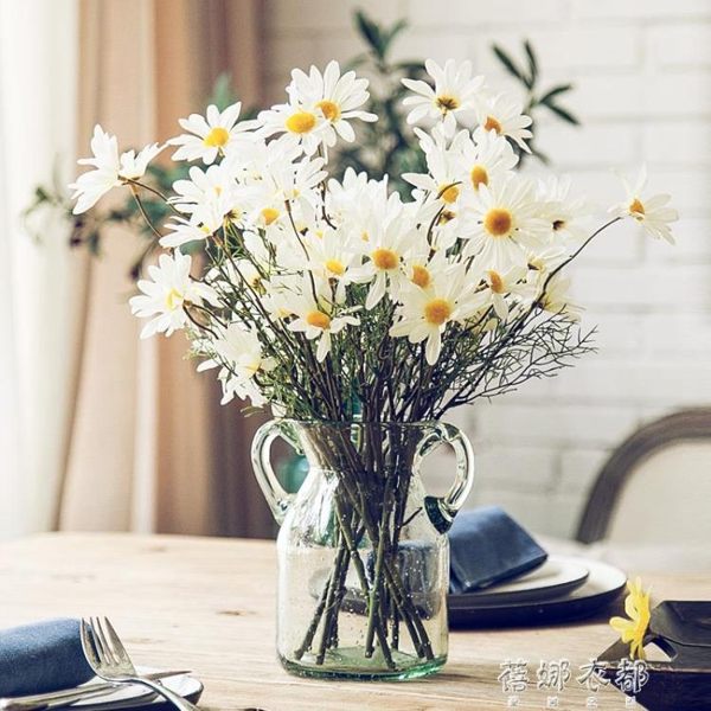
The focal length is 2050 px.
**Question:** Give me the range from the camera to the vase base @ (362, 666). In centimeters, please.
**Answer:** 158.9 cm

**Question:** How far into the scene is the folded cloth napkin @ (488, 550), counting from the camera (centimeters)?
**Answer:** 189.3 cm

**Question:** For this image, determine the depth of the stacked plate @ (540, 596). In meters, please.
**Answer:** 1.859 m

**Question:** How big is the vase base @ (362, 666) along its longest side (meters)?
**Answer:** 0.123 m

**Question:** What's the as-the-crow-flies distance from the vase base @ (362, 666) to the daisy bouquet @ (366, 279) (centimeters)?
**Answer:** 31.5 cm

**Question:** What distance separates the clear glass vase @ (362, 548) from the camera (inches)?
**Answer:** 62.2 in

